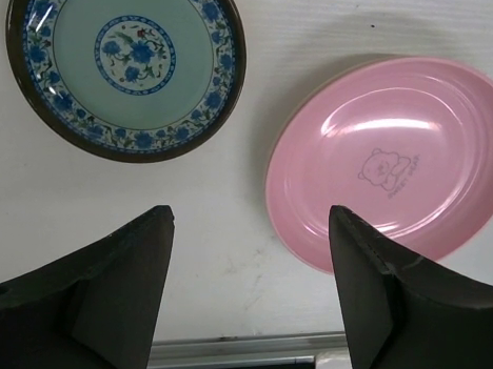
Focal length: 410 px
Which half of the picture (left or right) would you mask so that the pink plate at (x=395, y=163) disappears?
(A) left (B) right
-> B
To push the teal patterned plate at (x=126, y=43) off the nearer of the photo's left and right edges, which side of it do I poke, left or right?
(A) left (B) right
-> B
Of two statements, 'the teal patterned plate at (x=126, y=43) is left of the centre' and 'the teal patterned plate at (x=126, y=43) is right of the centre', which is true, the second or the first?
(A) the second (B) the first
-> B
